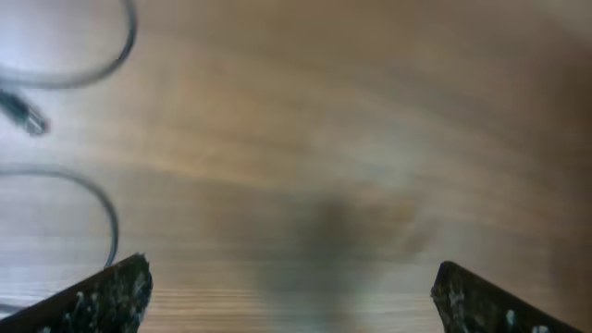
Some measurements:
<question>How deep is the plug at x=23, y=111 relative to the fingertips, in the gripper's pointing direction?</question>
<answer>16.6 cm</answer>
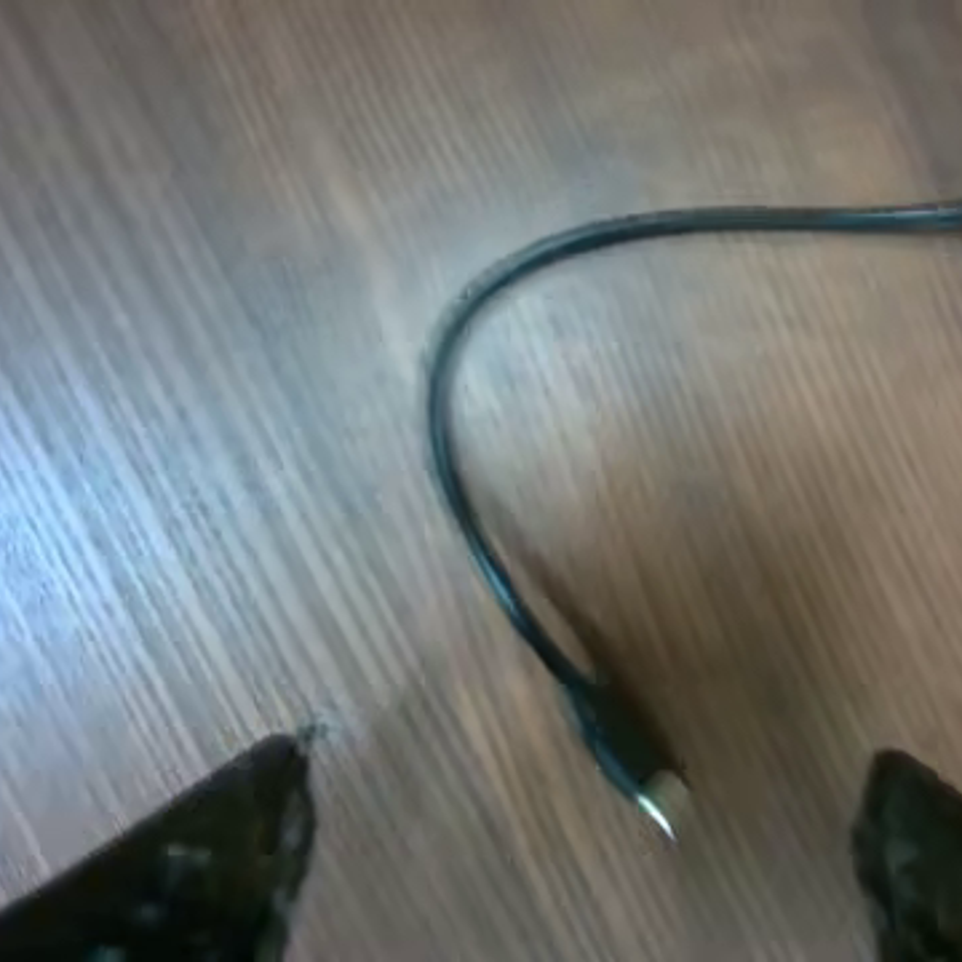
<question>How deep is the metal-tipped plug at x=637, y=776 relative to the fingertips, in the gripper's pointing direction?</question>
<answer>3.8 cm</answer>
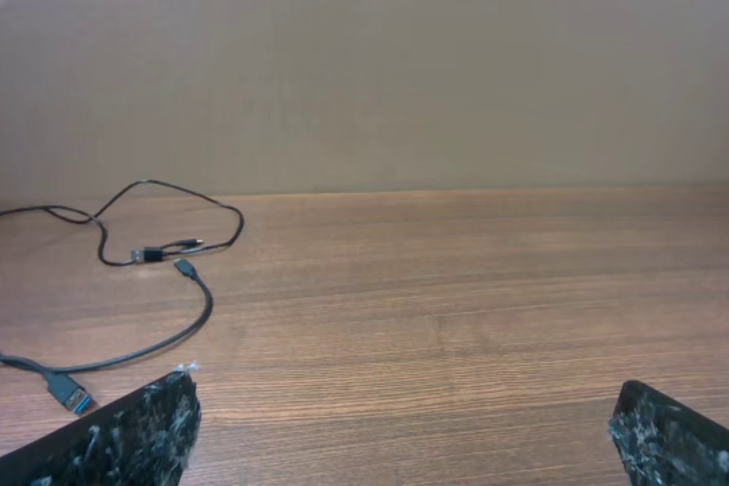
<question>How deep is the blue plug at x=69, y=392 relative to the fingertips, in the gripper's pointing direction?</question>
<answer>15.4 cm</answer>
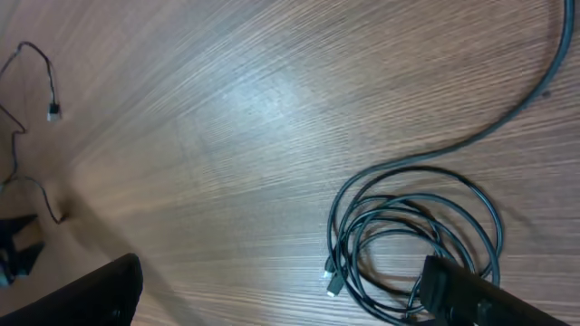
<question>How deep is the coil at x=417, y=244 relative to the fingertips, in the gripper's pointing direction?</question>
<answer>11.6 cm</answer>
